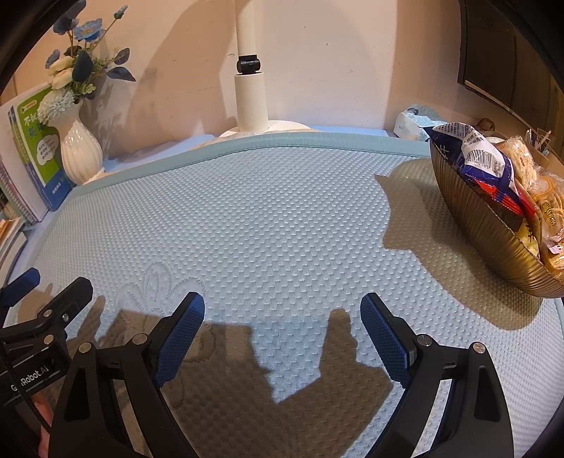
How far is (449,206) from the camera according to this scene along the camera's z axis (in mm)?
162

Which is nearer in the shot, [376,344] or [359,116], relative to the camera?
[376,344]

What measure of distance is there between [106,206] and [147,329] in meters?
0.205

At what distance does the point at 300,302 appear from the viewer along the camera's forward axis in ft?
0.456

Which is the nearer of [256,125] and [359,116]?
[256,125]

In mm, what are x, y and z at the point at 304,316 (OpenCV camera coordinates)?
(16, 52, 132)

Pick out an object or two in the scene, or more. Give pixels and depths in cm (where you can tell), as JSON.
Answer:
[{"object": "bowl", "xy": [494, 240]}, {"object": "blue textured mat", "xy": [264, 218], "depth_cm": 19.2}]

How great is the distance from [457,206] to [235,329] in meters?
0.202

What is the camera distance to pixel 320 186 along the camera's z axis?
22.2 centimetres

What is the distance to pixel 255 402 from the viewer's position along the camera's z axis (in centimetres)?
9.6

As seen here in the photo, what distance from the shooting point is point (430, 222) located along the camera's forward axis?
0.181 m

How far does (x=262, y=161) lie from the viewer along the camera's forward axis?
0.803ft

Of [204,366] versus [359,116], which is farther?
[359,116]

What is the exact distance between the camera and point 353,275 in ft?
0.494

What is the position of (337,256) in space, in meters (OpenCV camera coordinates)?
(0.044, 0.016, 0.163)

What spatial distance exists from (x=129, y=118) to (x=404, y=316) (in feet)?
1.805

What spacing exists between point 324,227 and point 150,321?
0.160m

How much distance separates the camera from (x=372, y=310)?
0.306 ft
